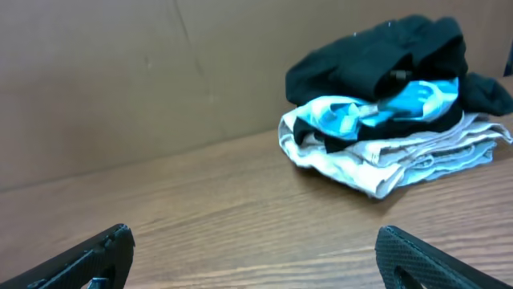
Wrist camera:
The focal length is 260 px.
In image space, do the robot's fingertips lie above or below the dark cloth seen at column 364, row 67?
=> below
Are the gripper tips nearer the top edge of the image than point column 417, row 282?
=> yes
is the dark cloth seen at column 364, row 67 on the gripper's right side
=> yes
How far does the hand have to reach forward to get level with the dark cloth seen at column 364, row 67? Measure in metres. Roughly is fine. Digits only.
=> 0.26
